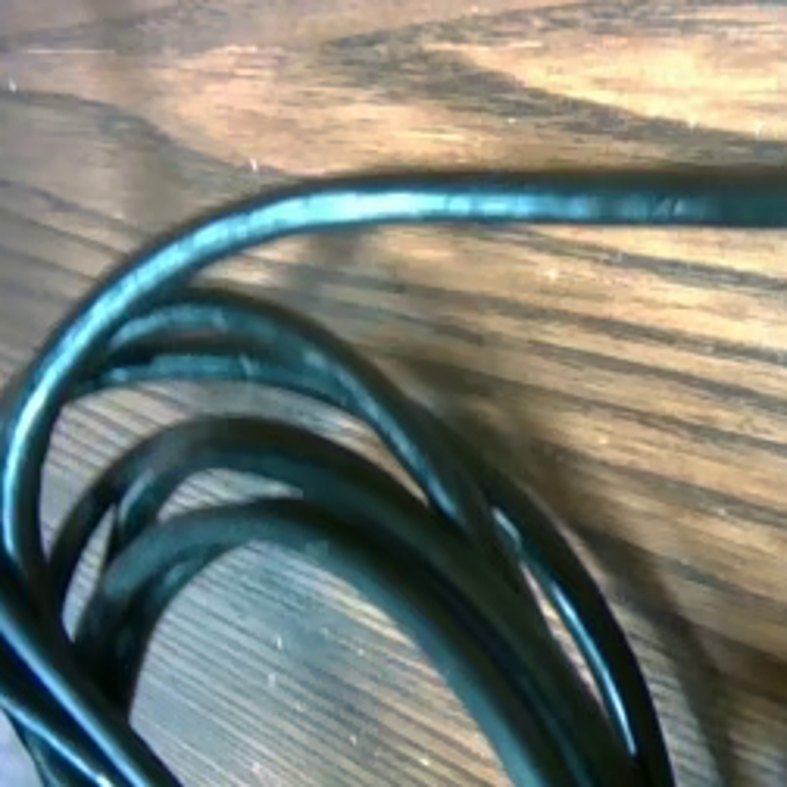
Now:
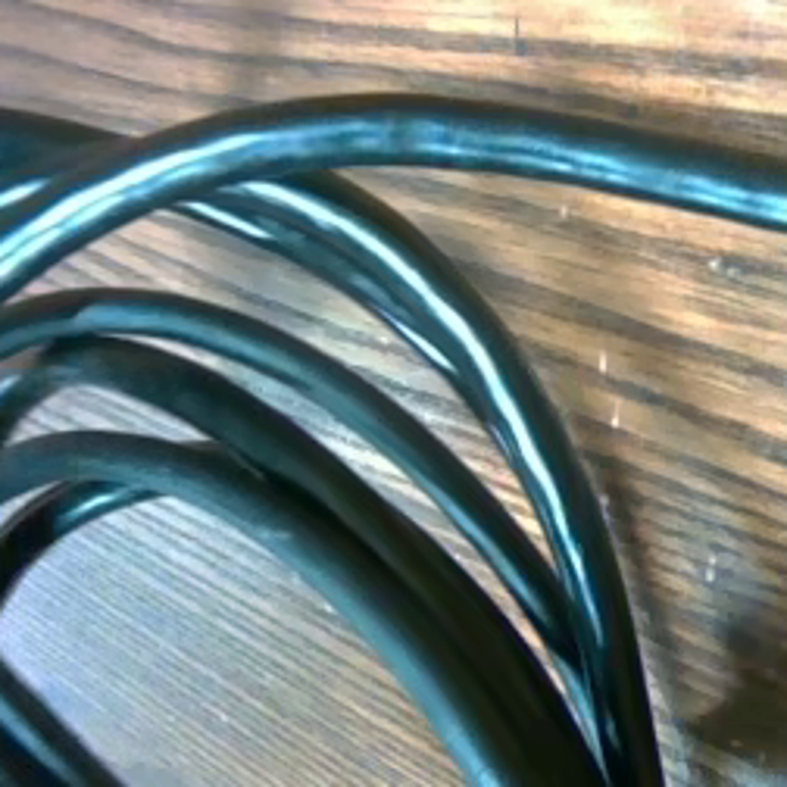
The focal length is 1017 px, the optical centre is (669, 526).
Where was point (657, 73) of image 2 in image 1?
[492, 314]
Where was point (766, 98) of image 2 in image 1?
[566, 337]
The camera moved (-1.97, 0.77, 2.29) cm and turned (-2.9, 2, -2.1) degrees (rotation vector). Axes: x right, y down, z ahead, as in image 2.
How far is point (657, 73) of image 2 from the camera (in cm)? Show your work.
Same point in image 1: (492, 314)
Lens distortion: small
With the camera's turn undone = (492, 314) rotated by (2.9, -2, 2.1) degrees = (462, 251)
Shift in x = 462 - 657 = -195 px
Pixels from centre = 462 - 669 = -207 px
Depth = (focal length · move right - pixels from centre · move ahead) / shift = (1017 · (-1.97) - (-207) · 2.29) / (-195) = (-2003.49 - (-474.03)) / (-195) = -1529.46 / (-195) = 7.8 cm
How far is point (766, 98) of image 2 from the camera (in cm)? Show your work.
Same point in image 1: (566, 337)
Lens distortion: small
With the camera's turn undone = (566, 337) rotated by (2.9, -2, 2.1) degrees = (537, 278)
Shift in x = 537 - 766 = -229 px
Pixels from centre = 537 - 669 = -132 px
Depth = (focal length · move right - pixels from centre · move ahead) / shift = (1017 · (-1.97) - (-132) · 2.29) / (-229) = (-2003.49 - (-302.28)) / (-229) = -1701.21 / (-229) = 7.4 cm
